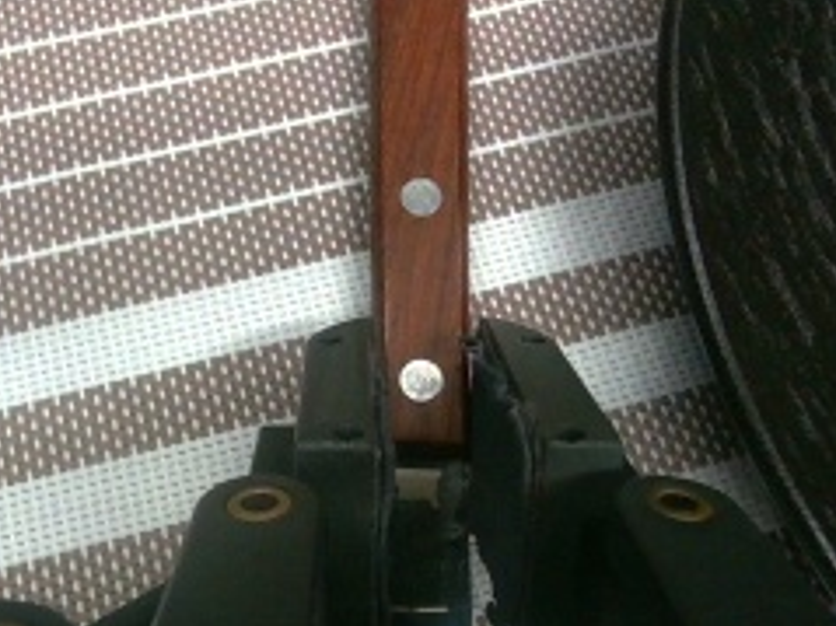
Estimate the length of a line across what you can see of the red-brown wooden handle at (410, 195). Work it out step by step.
Actual span ~ 1.2 cm
Edges: (376, 195), (466, 195)
Span in pixels = 466 - 376 = 90 px
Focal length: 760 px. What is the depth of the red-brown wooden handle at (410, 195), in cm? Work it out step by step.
Depth = focal length * actual span / span in pixels = 760 * 1.2 / 90 = 10.1 cm
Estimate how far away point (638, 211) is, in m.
0.122
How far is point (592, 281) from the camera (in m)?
0.118
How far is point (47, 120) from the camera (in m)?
0.126
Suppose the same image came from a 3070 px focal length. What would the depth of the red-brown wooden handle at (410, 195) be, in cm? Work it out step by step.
Depth = focal length * actual span / span in pixels = 3070 * 1.2 / 90 = 40.9 cm
